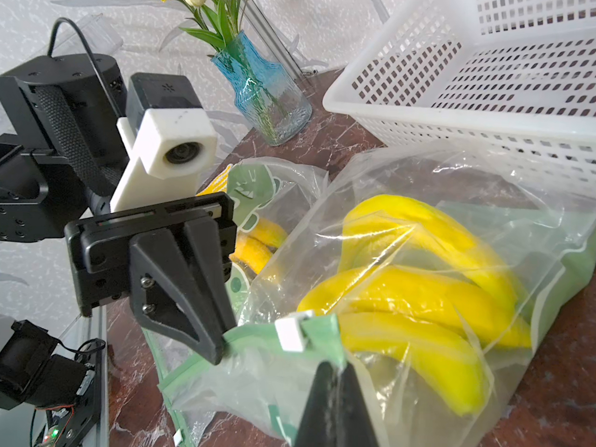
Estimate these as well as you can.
Forward gap along the approach axis between gripper tips and the yellow banana at x=443, y=359?
A) 11 millimetres B) 24 millimetres C) 51 millimetres
=> C) 51 millimetres
in the cam frame, jaws up or down toward the white slotted basket at x=592, y=46
A) up B) down
=> A) up
How far must the jaws travel forward to reach the level of the white slotted basket at x=592, y=46?
A) 282 millimetres B) 467 millimetres
=> A) 282 millimetres
Please check if the fingers are aligned to the yellow banana at x=443, y=359 within 36 millimetres.
A) No B) Yes
=> A) No
Need the left-right offset of the white slotted basket at x=592, y=46 wrt the fingertips.
A) right 257 millimetres B) left 257 millimetres
=> A) right 257 millimetres
